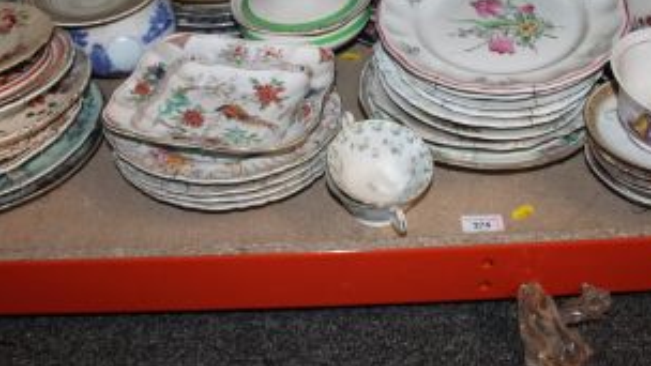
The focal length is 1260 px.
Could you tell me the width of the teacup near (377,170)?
10 cm.
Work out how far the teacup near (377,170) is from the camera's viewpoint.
120 cm.
